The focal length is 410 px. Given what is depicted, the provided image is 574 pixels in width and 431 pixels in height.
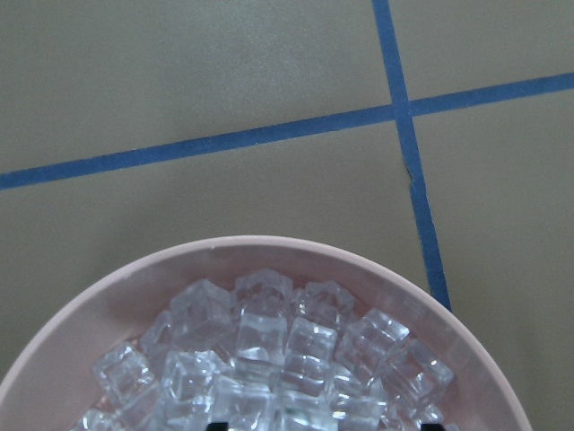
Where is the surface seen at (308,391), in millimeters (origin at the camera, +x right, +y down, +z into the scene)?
(9, 77, 181)

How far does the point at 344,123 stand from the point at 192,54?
0.340ft

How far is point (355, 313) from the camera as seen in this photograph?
0.633 feet

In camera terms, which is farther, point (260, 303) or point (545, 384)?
point (545, 384)

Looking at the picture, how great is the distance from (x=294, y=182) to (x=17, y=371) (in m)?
0.160

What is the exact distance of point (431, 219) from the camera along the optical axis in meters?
0.243

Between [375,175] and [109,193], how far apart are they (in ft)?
0.522

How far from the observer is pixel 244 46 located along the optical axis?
0.256 metres

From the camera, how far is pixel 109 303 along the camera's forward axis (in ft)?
0.527

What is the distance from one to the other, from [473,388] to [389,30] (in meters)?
0.204

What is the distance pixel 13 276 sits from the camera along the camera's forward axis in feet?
0.805

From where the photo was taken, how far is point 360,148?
248mm

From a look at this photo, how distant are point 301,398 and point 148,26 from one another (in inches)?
9.15

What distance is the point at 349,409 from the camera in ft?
0.592

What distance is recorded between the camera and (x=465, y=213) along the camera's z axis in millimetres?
243

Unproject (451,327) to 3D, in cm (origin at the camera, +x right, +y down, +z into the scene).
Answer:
(5.7, 4.0, 14.5)

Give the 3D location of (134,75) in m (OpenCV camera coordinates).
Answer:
(-0.095, -0.085, 0.256)

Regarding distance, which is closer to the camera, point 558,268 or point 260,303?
point 260,303

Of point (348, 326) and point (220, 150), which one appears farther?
point (220, 150)

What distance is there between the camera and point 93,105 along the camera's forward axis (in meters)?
0.255

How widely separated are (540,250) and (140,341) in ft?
0.736
